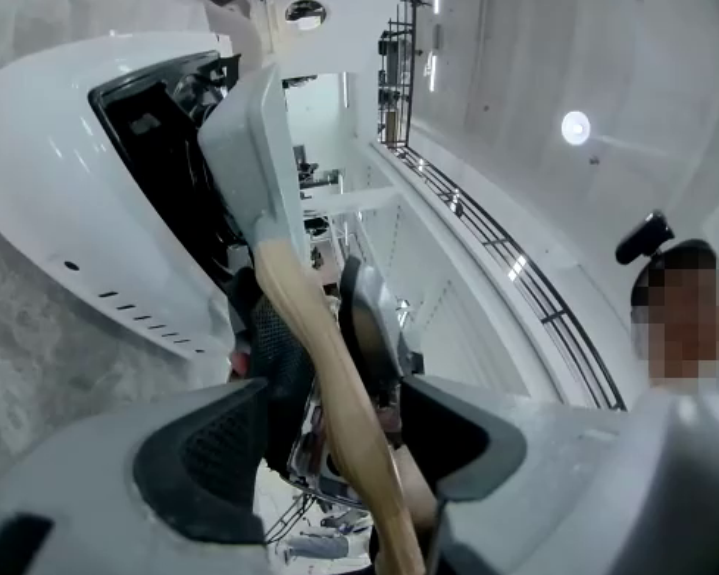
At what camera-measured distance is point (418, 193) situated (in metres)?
3.107

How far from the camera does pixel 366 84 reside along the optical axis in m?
3.484

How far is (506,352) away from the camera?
5.624 ft

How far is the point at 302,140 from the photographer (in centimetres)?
502.9

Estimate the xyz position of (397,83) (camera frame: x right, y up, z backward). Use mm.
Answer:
(943, 4459, -3750)

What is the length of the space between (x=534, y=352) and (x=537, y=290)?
1.004 m

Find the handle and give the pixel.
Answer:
[330,384]

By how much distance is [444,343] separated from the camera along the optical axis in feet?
10.780

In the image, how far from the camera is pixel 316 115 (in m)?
4.652

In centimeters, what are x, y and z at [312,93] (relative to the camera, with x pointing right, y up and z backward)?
(-105.8, 471.7, -418.5)

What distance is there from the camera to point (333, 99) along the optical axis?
441.5cm

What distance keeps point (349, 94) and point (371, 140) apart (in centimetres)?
139.4

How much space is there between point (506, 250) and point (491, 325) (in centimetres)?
131.9

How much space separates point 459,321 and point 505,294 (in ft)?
2.964

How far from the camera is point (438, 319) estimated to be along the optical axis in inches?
131.00
